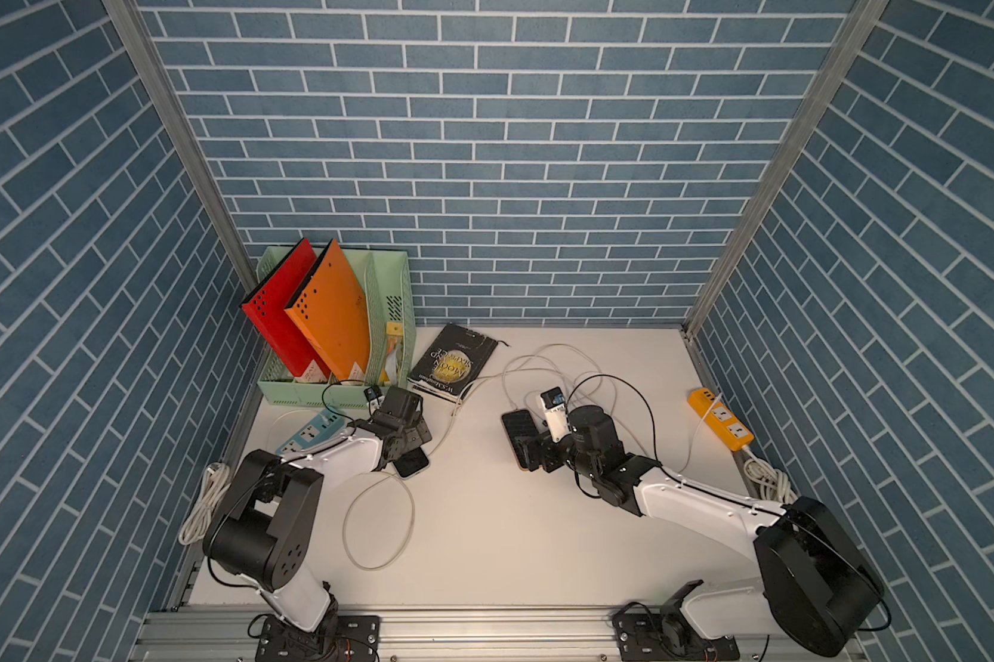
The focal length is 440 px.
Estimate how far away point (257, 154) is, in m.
0.90
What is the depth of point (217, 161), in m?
0.92
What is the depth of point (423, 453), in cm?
97.4
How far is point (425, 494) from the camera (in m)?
0.93
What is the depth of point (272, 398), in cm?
105.8
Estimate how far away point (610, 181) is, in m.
0.94
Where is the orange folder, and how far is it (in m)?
(323, 309), 0.866 m
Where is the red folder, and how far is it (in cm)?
(264, 308), 87.6 cm
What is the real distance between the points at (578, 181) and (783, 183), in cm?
42.9
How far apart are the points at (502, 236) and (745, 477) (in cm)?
77.1
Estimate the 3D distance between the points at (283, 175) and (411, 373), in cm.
52.0
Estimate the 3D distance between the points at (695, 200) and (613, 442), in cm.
64.2
